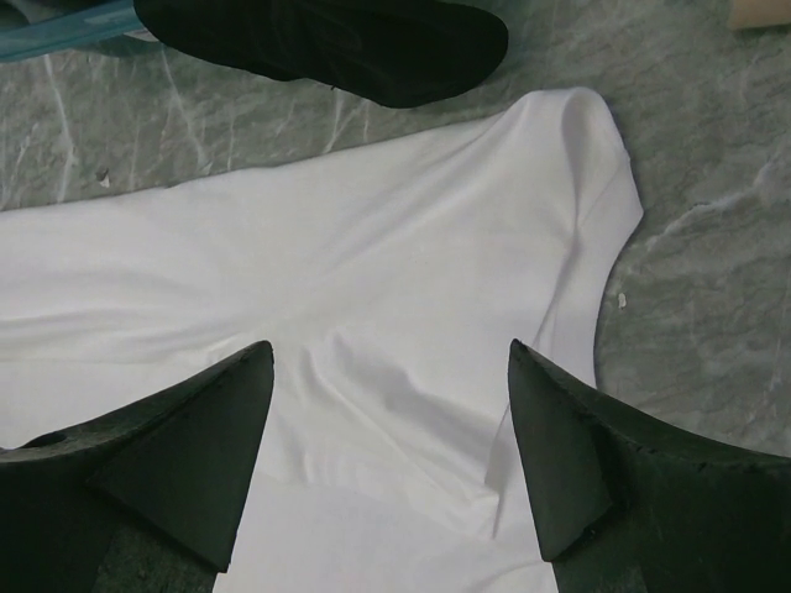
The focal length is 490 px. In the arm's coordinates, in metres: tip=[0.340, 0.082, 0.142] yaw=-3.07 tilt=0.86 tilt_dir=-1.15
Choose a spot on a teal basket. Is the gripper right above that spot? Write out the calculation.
Teal basket: at (100, 24)
Going straight down, the gripper lands at: (485, 309)
Error right in the picture ~ -0.176 m
Error up in the picture ~ 0.145 m
Picture right, in the arm's axes = (cos(yaw), sin(yaw)) = (cos(-3.07), sin(-3.07)) = (-0.997, -0.072)
Picture up, in the arm's axes = (-sin(yaw), cos(yaw)) = (0.072, -0.997)
Move = error right * picture right + error up * picture up = -0.176 * (-0.997, -0.072) + 0.145 * (0.072, -0.997) = (0.186, -0.132) m
Target = tip + move = (0.340, 0.082) + (0.186, -0.132) = (0.526, -0.050) m
Distance to move = sqrt(0.186**2 + (-0.132)**2) = 0.228 m
Lined up (within 0.02 m)? 0.228 >= 0.02, so no
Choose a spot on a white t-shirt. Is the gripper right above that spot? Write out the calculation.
White t-shirt: at (391, 264)
Going straight down, the gripper lands at: (485, 309)
Error right in the picture ~ -0.055 m
Error up in the picture ~ 0.024 m
Picture right, in the arm's axes = (cos(yaw), sin(yaw)) = (cos(-3.07), sin(-3.07)) = (-0.997, -0.072)
Picture up, in the arm's axes = (-sin(yaw), cos(yaw)) = (0.072, -0.997)
Move = error right * picture right + error up * picture up = -0.055 * (-0.997, -0.072) + 0.024 * (0.072, -0.997) = (0.057, -0.020) m
Target = tip + move = (0.340, 0.082) + (0.057, -0.020) = (0.397, 0.062) m
Distance to move = sqrt(0.057**2 + (-0.020)**2) = 0.060 m
Lined up (within 0.02 m)? 0.060 >= 0.02, so no
